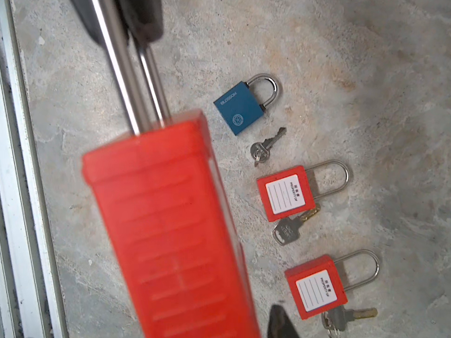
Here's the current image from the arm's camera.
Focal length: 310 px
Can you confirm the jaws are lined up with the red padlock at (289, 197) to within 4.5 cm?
no

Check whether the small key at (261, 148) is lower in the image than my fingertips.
no

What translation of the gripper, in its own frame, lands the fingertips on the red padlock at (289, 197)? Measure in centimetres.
right 6 cm / down 8 cm / forward 18 cm

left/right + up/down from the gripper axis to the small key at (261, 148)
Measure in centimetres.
right 4 cm / down 5 cm

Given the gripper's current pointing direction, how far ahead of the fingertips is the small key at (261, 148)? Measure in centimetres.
21 cm

